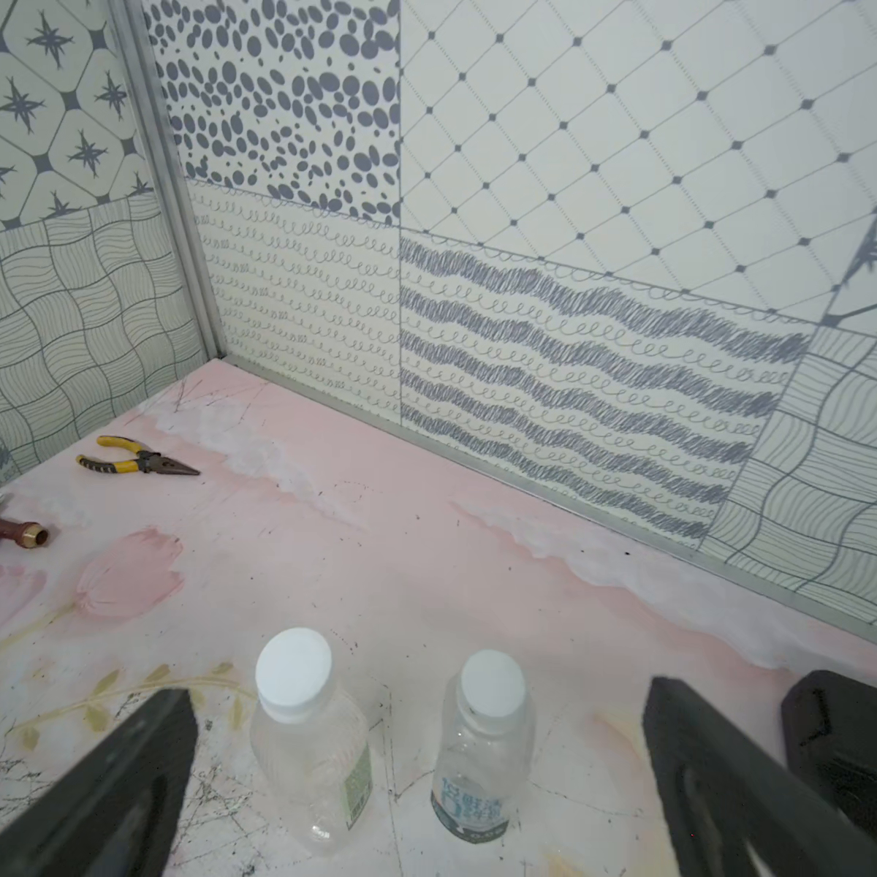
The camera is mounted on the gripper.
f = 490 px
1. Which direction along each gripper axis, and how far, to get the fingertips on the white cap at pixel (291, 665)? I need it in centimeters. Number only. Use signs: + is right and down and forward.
[-6.4, 12.7, 11.2]
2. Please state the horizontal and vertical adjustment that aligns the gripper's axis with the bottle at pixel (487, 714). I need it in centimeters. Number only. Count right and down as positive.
[3.9, 16.7]
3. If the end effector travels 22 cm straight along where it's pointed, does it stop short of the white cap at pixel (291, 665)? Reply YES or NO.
NO
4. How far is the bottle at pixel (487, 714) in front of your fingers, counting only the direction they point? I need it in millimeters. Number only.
116
